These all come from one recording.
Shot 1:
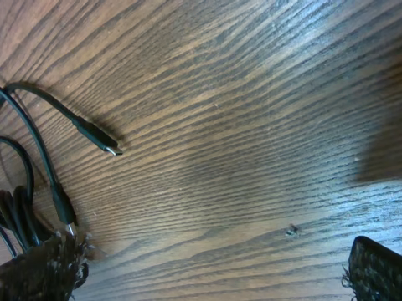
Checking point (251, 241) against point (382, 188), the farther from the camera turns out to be point (251, 241).
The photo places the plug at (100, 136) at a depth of 17 centimeters.
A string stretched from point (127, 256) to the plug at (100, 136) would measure 11 centimeters.
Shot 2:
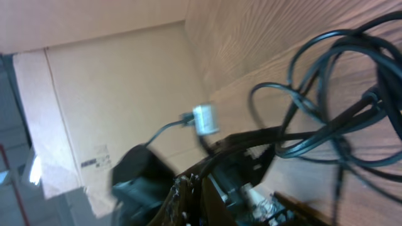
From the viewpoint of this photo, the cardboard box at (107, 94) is 96 centimeters away.
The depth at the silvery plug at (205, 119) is 27 centimeters.
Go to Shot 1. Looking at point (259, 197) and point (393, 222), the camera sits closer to point (393, 222).
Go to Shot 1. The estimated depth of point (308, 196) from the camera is 12 centimeters.
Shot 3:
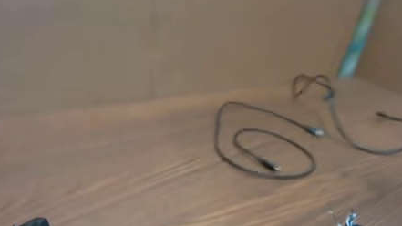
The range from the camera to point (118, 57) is 63 centimeters.
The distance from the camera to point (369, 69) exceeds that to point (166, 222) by 63 centimeters.
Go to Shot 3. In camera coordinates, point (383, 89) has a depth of 95 centimeters.
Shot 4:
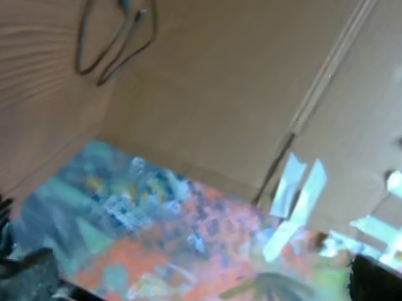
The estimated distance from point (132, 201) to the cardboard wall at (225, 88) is 40 centimeters.
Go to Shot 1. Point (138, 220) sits 20 centimeters from the camera.
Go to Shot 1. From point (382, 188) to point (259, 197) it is 5 centimeters.
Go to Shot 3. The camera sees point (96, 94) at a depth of 64 centimeters.
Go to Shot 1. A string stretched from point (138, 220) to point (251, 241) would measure 9 centimeters.
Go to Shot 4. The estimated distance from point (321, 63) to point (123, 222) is 66 centimeters.
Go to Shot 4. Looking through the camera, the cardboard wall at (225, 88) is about 73 centimeters away.
